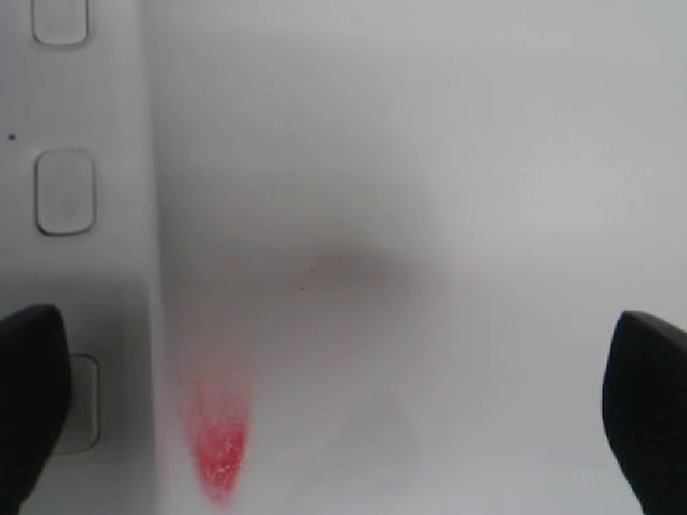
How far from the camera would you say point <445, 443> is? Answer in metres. Point <445, 443> sits 0.181 metres from the camera.
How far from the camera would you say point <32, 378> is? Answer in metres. Point <32, 378> sits 0.109 metres from the camera.
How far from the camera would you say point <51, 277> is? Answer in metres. Point <51, 277> sits 0.140 metres from the camera.
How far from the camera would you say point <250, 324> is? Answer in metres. Point <250, 324> sits 0.174 metres from the camera.
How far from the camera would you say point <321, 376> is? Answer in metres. Point <321, 376> sits 0.176 metres from the camera.
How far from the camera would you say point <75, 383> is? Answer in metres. Point <75, 383> sits 0.137 metres from the camera.
